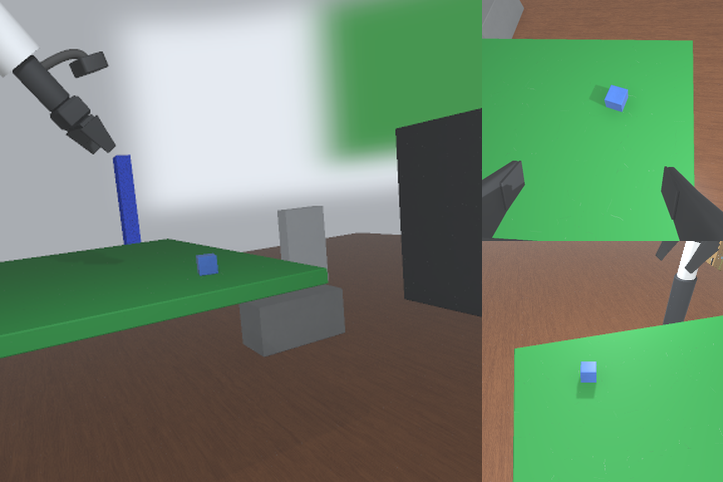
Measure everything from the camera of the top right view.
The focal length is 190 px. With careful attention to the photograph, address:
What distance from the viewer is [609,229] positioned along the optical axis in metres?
0.32

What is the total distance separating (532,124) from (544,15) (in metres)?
1.47

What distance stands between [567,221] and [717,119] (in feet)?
3.31

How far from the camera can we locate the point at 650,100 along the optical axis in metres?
0.39

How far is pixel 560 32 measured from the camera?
143.9 centimetres

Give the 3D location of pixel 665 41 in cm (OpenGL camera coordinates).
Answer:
(14.9, 18.7, -44.1)

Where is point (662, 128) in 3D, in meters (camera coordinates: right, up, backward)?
(0.119, -0.015, -0.367)

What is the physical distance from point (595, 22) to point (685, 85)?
4.128 feet

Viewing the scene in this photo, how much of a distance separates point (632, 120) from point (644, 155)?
7.4 centimetres

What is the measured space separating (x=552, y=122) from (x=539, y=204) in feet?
0.54

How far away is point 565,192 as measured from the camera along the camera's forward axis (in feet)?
1.14

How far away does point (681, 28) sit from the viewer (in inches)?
50.90

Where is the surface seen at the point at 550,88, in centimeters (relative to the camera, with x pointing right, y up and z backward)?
(-12.5, 7.7, -43.8)

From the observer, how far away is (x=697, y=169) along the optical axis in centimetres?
95.9

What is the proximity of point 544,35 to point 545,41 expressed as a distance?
1.11m

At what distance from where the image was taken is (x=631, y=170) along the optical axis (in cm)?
34.6

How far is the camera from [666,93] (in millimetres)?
393

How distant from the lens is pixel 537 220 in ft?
1.10
